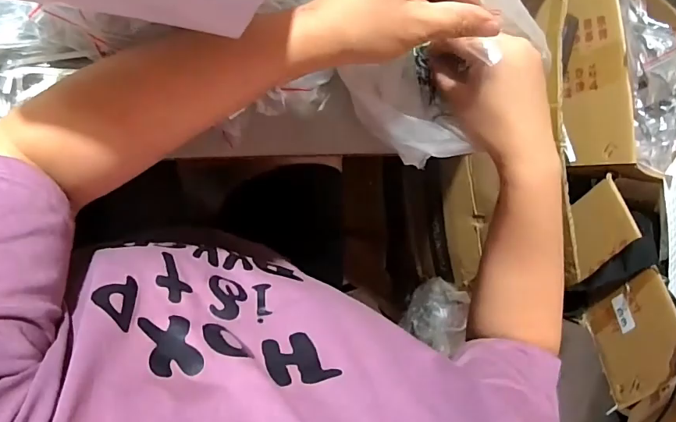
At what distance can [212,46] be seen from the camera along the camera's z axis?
251 millimetres

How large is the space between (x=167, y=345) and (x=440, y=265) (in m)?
0.536

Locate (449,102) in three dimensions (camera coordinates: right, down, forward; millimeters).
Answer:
(88, -83, 362)

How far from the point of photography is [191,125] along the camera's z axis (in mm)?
275

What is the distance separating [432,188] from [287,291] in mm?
423

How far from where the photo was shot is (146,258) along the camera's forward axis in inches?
11.48

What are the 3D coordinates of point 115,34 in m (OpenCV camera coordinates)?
(-0.141, -0.115, 0.272)

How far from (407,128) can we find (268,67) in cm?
11.7

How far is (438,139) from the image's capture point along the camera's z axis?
351 millimetres

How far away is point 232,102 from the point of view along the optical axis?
274mm

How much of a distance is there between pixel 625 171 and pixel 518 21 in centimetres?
24.5

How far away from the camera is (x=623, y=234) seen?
44.5 centimetres

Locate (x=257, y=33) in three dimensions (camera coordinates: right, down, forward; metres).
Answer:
(-0.043, -0.100, 0.256)

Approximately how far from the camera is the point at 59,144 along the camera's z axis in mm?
235

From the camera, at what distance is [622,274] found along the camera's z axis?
42.8 cm

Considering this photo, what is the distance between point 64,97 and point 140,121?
1.87 inches

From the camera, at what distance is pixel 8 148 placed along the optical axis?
0.226 meters
